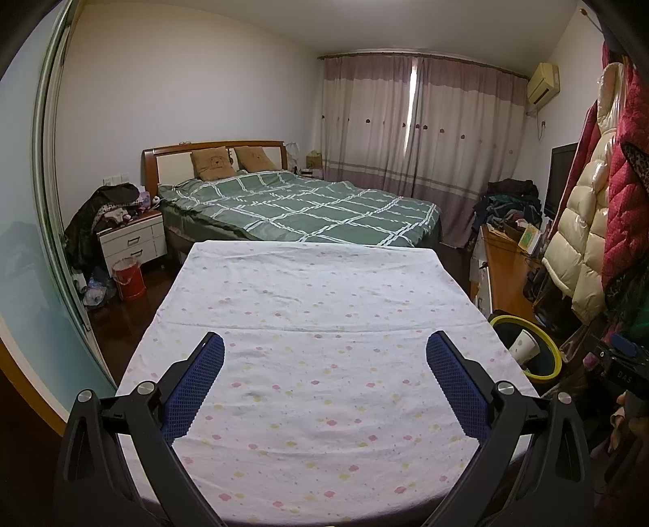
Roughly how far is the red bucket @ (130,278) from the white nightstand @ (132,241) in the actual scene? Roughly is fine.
0.31m

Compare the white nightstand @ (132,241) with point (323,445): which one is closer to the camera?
point (323,445)

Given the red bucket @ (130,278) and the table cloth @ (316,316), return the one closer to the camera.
the table cloth

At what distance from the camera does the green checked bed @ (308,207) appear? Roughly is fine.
1.72m

